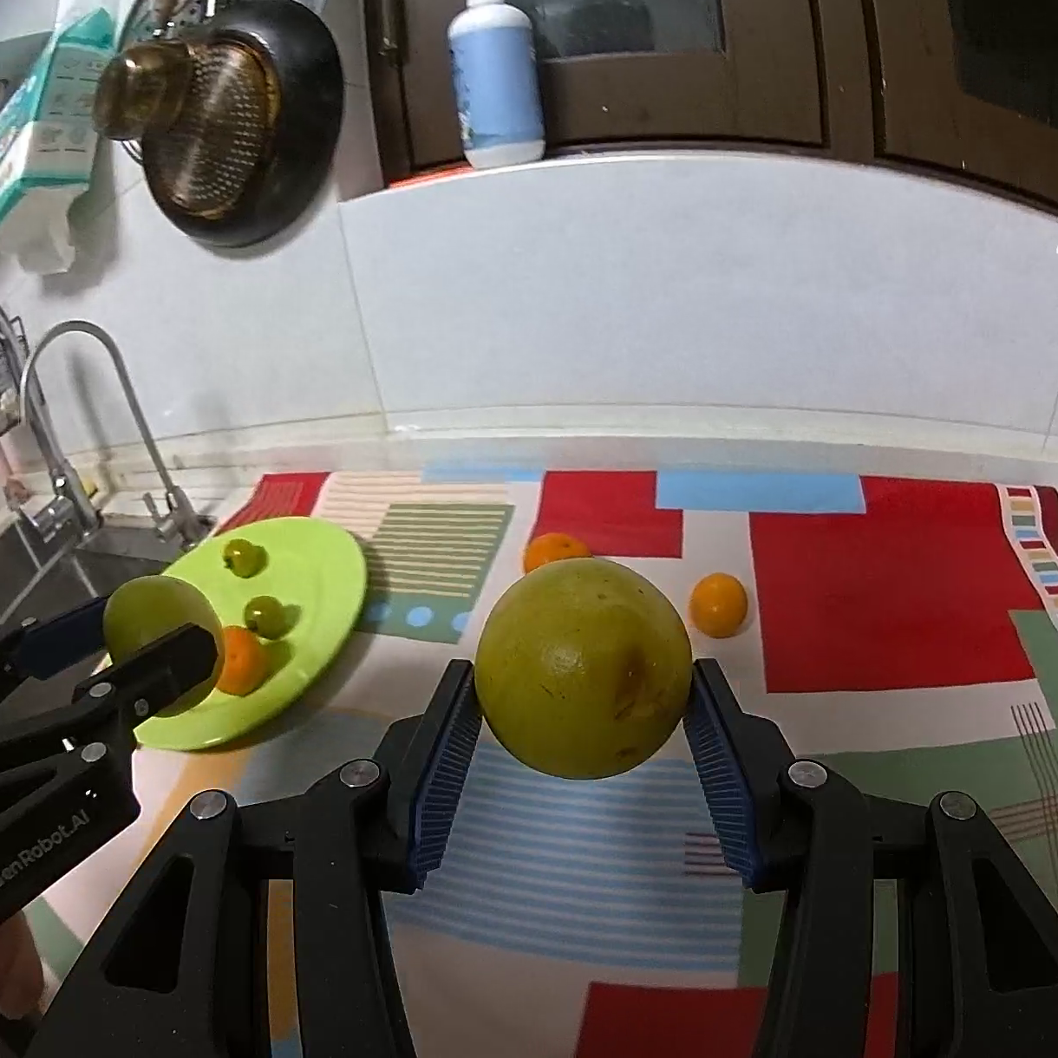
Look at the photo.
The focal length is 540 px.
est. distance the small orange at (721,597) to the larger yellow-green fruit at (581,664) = 19.9 cm.
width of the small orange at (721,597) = 3.2 cm.
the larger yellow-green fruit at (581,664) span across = 4.2 cm.
